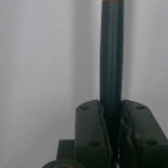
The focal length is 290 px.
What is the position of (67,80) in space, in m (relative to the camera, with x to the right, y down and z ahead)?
(-0.007, -0.001, 0.117)

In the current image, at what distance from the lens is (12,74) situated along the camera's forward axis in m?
0.117

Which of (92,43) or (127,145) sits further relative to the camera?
(92,43)

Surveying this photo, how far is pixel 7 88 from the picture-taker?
4.64 inches

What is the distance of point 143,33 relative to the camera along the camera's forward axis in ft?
0.377

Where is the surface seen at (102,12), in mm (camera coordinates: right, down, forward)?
(6, -22, 89)

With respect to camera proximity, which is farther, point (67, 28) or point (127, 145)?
point (67, 28)

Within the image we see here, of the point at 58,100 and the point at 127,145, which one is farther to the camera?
the point at 58,100

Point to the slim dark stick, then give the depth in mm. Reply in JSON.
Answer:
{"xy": [111, 46], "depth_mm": 89}

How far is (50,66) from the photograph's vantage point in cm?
11.7

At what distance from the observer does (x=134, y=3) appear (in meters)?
0.114

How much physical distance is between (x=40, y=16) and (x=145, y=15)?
41mm

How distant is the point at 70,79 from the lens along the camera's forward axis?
11.7cm

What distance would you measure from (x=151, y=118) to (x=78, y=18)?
0.052 m

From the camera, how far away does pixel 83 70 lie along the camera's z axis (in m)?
0.117

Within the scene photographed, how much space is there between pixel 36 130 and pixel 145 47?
0.056 metres

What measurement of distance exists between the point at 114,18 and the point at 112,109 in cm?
2.9

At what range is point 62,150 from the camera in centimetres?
8.4
